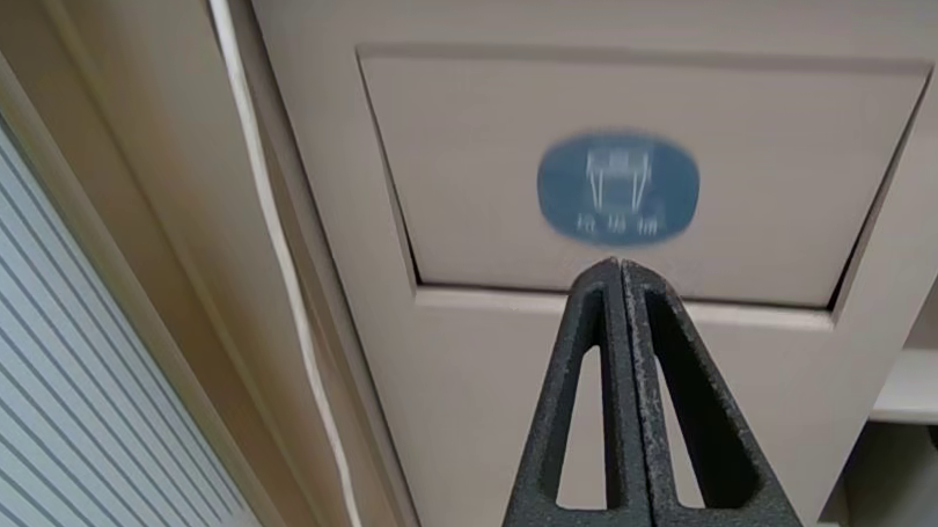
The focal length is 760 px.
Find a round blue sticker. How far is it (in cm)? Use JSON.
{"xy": [618, 178], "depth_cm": 47.0}
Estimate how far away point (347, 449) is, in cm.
62.5
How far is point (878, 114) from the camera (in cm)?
41.2
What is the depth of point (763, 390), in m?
0.599
